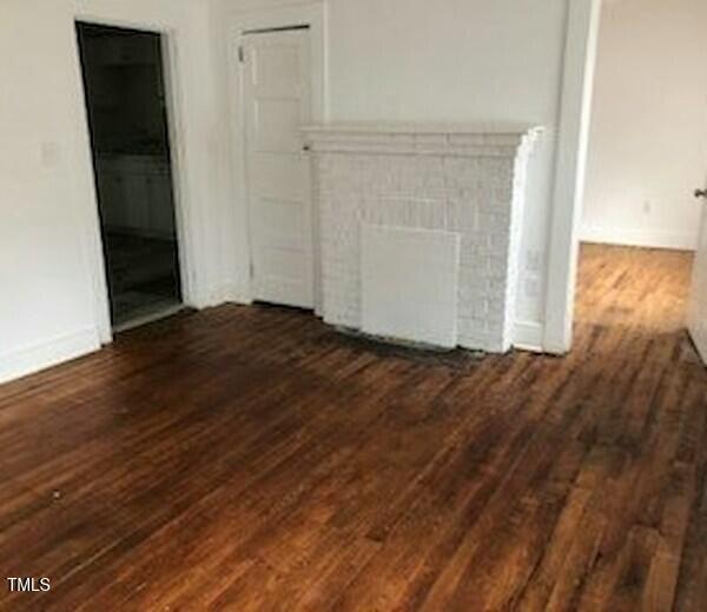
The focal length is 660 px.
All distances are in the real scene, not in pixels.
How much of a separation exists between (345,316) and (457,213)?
1.08 m

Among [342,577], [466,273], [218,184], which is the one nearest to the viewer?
[342,577]

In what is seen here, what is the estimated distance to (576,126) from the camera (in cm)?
365

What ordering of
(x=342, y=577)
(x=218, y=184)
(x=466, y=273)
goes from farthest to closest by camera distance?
(x=218, y=184)
(x=466, y=273)
(x=342, y=577)

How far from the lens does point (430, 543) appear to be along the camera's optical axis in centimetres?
229

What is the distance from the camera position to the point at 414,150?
3.92 meters

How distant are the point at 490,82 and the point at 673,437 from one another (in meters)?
2.19

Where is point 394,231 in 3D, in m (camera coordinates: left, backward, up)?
(-0.26, -4.12, 0.47)

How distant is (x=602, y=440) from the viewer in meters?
2.98

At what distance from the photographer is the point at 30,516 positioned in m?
2.47

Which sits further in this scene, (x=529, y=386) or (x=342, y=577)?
(x=529, y=386)

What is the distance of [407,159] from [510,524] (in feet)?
7.64

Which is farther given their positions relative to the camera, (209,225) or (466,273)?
(209,225)

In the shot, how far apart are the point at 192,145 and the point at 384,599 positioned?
3.67m

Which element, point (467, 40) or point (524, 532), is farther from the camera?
point (467, 40)

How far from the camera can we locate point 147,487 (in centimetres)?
264

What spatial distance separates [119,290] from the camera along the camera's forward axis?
5445 mm

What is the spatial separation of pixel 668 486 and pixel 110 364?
307 centimetres

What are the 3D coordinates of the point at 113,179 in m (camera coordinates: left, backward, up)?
(2.68, -7.33, 1.42)

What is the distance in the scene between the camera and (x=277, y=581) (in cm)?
210

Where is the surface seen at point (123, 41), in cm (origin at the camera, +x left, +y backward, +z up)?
(255, -727, 293)

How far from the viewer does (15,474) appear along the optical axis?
2.75m

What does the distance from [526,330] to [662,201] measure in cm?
359
